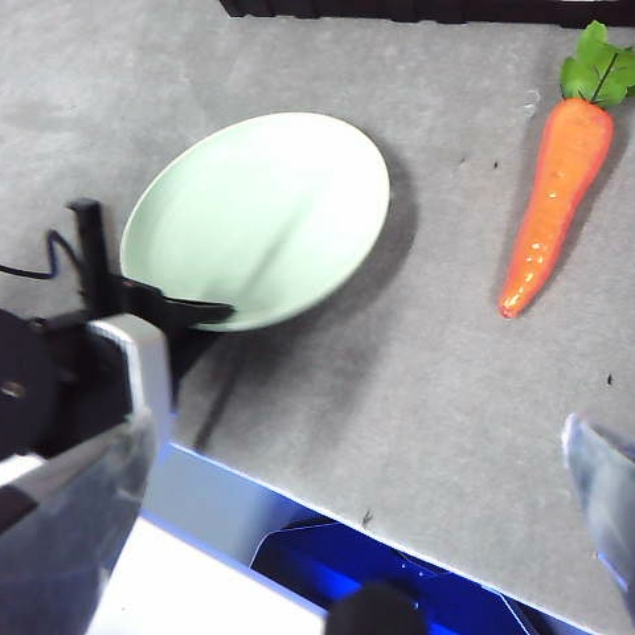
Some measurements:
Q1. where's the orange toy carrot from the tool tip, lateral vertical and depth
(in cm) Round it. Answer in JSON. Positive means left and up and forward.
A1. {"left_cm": -14, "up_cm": 8, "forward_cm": 27}

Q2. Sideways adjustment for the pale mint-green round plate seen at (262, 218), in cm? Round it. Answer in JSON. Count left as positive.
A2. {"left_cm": 8}

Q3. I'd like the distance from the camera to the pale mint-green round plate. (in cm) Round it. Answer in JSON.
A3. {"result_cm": 45}

